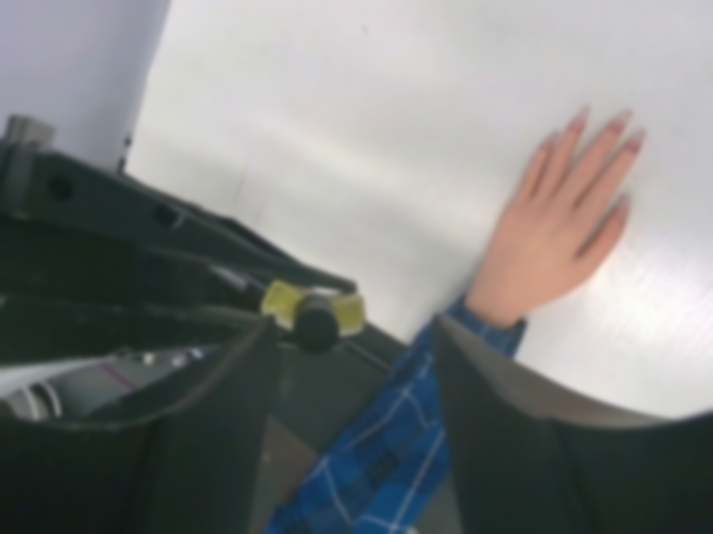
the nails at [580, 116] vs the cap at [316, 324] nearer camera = the cap
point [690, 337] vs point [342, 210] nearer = point [690, 337]
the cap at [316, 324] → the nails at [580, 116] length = 32 centimeters
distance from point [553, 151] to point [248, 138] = 33 centimeters
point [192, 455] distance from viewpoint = 7 centimeters
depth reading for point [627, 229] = 35 centimeters
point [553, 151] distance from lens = 37 centimeters
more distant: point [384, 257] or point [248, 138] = point [248, 138]
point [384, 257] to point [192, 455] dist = 38 centimeters
